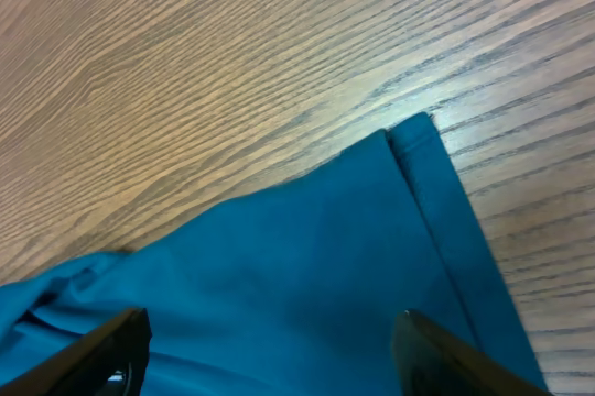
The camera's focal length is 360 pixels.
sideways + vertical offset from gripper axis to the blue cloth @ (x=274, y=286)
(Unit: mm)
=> You'd move 2 millimeters right and 57 millimeters down.
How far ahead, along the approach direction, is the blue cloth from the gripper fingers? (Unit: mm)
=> About 88 millimeters, forward only.
